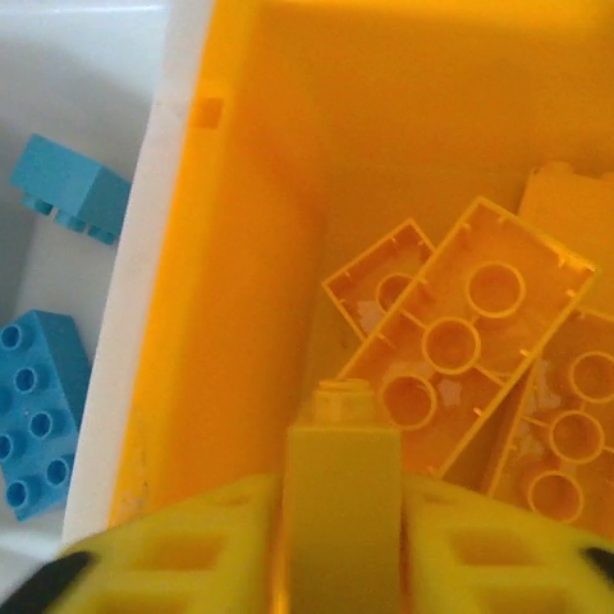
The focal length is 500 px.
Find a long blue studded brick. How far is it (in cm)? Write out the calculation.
Pixel: (56, 178)
Endpoints: (56, 221), (87, 159)
Size in the image = √((87 - 56)² + (221 - 159)²) = 69 px
Physical size ≈ 2.4 cm
Depth = focal length × physical size / size in the image = 500 × 2.4 / 69 = 17.4 cm
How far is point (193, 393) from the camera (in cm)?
10.4
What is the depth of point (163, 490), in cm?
9.7
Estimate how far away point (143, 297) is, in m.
0.10
